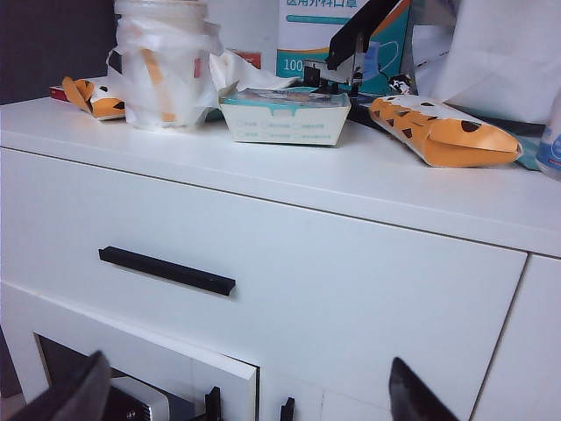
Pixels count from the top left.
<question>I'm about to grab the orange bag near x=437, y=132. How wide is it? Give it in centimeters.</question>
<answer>Approximately 5.4 centimeters.</answer>
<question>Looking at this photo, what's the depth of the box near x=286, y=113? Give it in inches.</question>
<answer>Approximately 14.7 inches.</answer>
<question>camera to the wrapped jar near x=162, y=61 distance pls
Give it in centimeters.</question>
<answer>That's 38.9 centimeters.</answer>
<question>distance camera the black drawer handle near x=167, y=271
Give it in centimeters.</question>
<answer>Looks like 38.4 centimeters.</answer>
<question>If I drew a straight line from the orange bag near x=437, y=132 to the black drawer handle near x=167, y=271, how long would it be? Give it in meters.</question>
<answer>Somewhere around 0.274 meters.</answer>
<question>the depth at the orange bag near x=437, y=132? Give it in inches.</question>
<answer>It's 13.0 inches away.</answer>
